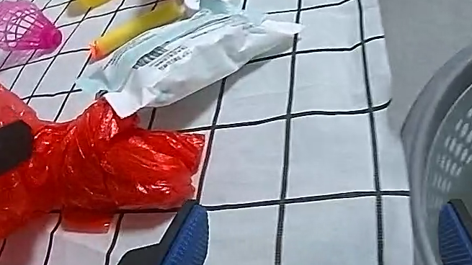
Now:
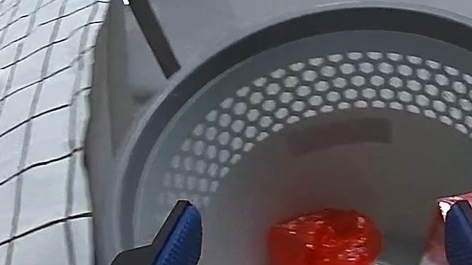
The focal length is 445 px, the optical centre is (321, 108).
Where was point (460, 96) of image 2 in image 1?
out of view
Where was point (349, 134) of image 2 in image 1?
out of view
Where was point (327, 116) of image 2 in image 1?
out of view
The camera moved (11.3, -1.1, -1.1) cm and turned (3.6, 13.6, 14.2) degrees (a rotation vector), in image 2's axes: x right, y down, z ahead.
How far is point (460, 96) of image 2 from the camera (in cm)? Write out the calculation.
Same point in image 1: out of view, so can't triangulate
Depth by eye ≈ 30.3 cm
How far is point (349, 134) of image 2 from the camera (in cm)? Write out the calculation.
Same point in image 1: out of view, so can't triangulate
Depth by eye ≈ 36.8 cm
